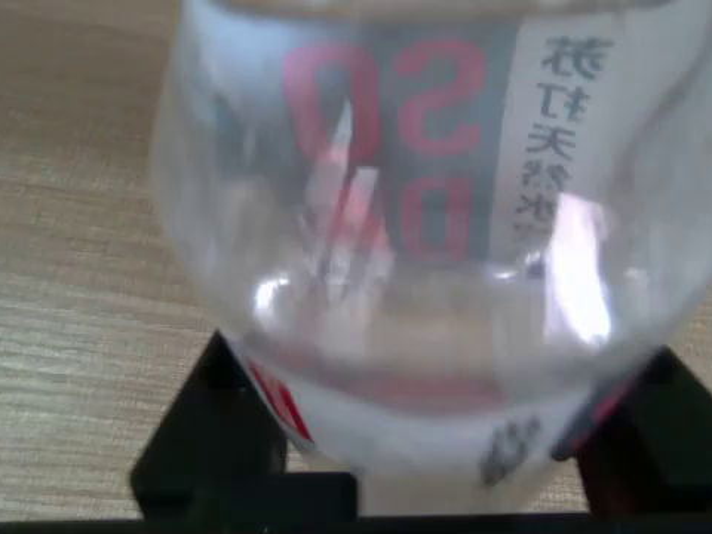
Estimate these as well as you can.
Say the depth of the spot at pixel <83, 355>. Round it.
18 centimeters
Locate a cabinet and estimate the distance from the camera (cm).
I don't see the cabinet anywhere in the frame.
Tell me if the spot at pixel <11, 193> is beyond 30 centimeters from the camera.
No
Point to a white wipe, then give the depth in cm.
I can't spot any white wipe.
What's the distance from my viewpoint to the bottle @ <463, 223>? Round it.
23 centimeters
